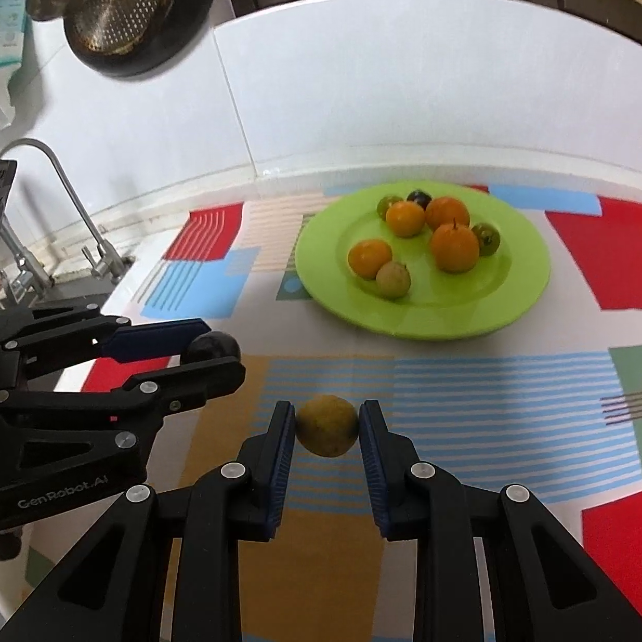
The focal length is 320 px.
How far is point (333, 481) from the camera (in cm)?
16.0
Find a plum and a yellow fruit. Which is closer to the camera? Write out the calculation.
Plum: at (215, 346), depth ~ 14.6 cm
Yellow fruit: at (327, 426), depth ~ 11.4 cm
Depths: 11.4 < 14.6
Answer: yellow fruit
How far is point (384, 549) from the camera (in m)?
0.13
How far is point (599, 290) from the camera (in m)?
0.20
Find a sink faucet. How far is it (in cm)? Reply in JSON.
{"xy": [81, 208], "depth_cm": 31.0}
